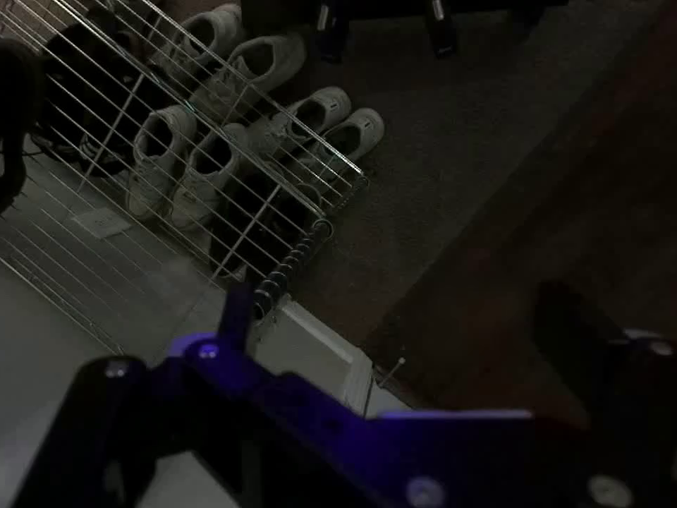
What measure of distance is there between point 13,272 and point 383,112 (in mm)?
840

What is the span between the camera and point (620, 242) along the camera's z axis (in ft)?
3.976

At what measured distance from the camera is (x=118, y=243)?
1.112 metres

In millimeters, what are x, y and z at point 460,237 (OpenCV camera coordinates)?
(291, -40, 1272)

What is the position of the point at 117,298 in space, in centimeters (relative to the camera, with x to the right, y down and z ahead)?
(-42.4, 8.4, 96.2)

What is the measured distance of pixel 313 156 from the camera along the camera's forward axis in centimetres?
114.1

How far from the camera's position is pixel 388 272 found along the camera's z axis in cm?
133.0

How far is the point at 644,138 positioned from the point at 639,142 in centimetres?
1.0

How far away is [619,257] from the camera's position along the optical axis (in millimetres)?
1221

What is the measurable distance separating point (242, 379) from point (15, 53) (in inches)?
28.88

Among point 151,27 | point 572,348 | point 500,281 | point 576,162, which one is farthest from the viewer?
point 500,281

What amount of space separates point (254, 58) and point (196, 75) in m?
0.143

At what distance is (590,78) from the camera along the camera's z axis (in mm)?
1136

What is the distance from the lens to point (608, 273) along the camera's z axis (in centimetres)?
123.5

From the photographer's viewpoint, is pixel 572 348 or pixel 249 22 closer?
pixel 572 348

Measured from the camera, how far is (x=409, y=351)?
4.525 ft

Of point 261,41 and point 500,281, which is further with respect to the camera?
point 500,281

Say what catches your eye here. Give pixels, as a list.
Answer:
- wire rack [293,268]
